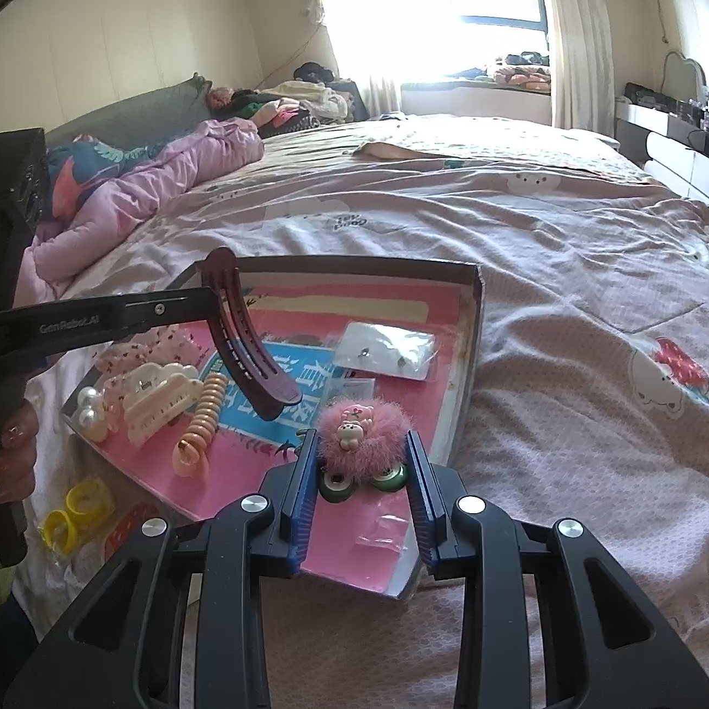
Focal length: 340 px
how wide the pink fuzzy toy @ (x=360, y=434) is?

1.1 in

